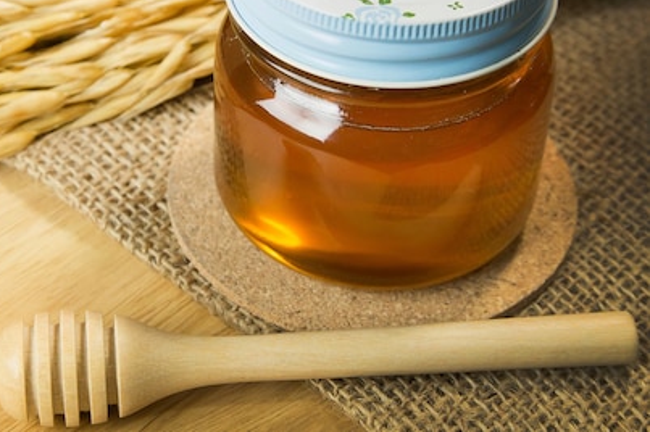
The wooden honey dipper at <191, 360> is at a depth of 14.2 inches.
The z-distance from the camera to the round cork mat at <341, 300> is 15.1 inches.
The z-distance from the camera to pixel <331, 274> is 15.2 inches.
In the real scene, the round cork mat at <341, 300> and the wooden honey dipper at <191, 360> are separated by 1.8 inches, point to point.
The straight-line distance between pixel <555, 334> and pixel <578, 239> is 1.9 inches.
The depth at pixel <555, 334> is 14.2 inches.
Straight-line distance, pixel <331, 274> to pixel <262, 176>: 1.2 inches.
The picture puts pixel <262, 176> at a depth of 14.9 inches.
